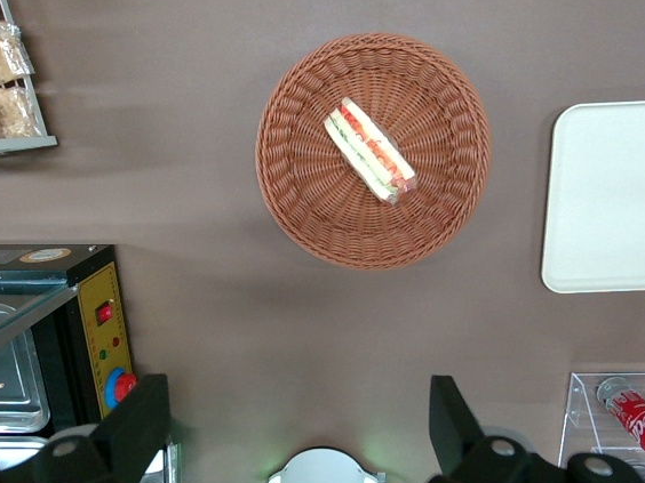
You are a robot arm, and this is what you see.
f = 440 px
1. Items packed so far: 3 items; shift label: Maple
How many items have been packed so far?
So far, 3 items have been packed.
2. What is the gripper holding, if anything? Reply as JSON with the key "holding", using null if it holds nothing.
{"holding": null}
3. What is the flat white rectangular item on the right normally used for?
It is a tray, normally used for carrying or serving food and other items.
4. Could you figure out which of the basket located at 300,204 and the sandwich located at 369,150 is farther away?
The basket
5. Determine whether the point at 361,240 is located at a distance greater than 16 inches from the camera. Return a boolean.
True
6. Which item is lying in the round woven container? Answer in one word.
Sandwich
